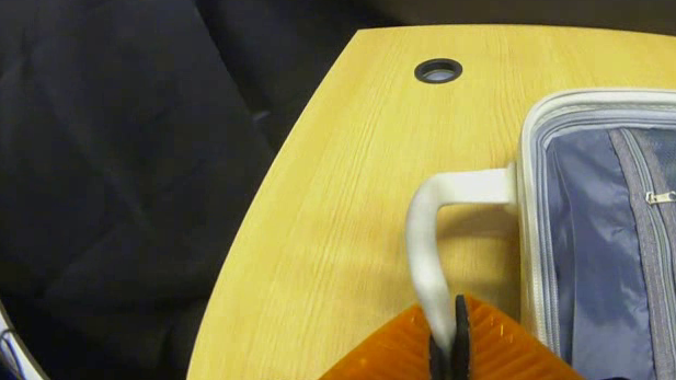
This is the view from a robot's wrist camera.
Q: Between the surface at (560, 42) and the worktop at (345, 195), what's the distance, in cm?
A: 33.8 cm
Q: How far away does the worktop at (345, 195) sit from the point where this was shot, in cm?
A: 23.9 cm
Q: What's the distance to the surface at (556, 50) from the camera position, in cm?
A: 30.9 cm
Q: How far is the surface at (489, 67) from me, looking through this camera, in cm?
A: 31.4 cm
Q: What's the camera's distance to the surface at (241, 56), in cm?
A: 49.6 cm
